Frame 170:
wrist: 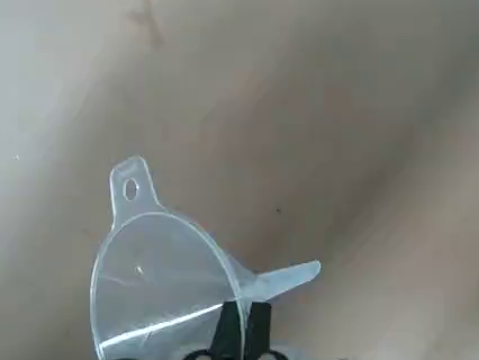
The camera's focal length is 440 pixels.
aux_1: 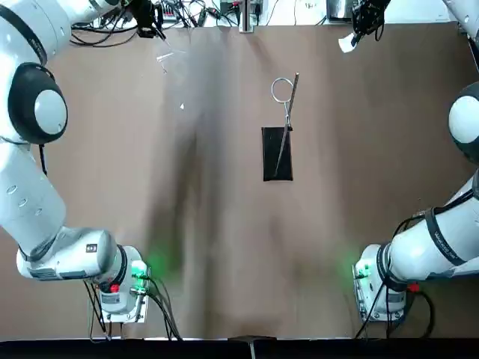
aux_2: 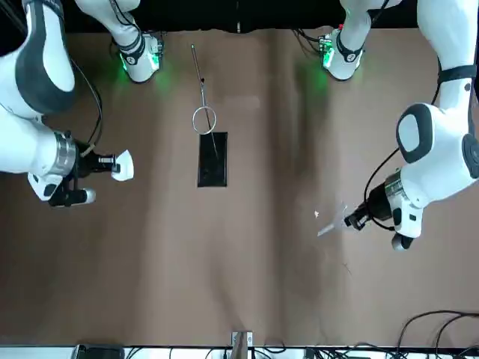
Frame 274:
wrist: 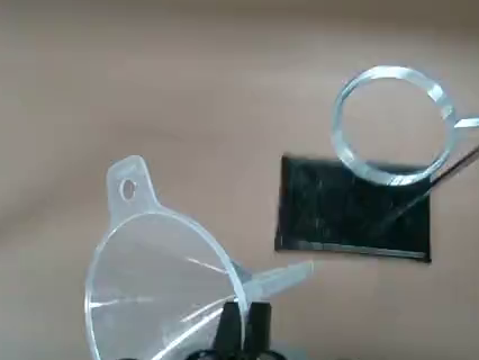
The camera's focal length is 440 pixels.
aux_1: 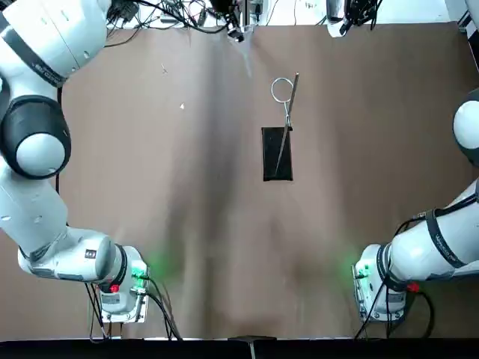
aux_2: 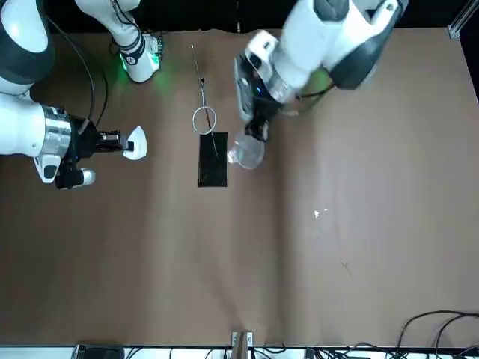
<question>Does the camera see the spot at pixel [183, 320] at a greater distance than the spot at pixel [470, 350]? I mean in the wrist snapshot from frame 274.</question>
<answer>no</answer>
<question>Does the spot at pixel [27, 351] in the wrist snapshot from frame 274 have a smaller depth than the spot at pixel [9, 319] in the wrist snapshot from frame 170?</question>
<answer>no</answer>
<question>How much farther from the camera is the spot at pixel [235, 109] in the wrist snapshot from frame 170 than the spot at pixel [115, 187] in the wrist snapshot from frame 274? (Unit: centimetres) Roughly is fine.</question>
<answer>19 centimetres</answer>
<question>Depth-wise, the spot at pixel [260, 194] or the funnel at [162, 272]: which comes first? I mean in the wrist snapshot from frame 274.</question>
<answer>the funnel at [162, 272]</answer>
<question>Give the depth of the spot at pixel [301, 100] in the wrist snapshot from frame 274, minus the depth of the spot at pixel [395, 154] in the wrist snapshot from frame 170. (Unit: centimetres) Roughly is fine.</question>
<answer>18 centimetres</answer>
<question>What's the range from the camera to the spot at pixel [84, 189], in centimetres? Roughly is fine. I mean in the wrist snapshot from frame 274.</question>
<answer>approximately 62 centimetres</answer>
